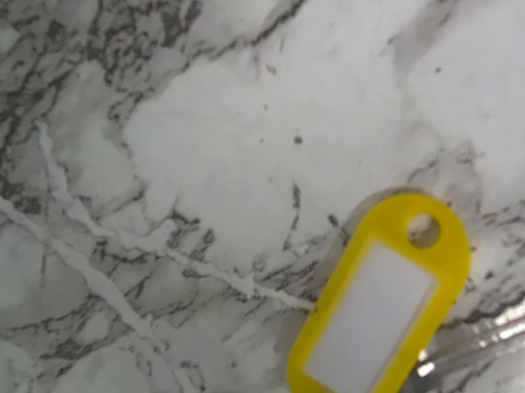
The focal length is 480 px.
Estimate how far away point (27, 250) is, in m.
0.114
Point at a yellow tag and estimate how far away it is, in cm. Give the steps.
Position in the image: (393, 287)
Edges: (327, 283), (429, 340)
Apparent size = √((429 - 327)² + (340 - 283)²) = 117 px
True size ≈ 2.2 cm
Distance = focal length × true size / apparent size = 480 × 2.2 / 117 = 9.0 cm
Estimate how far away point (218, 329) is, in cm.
10.7
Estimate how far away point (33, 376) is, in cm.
12.1
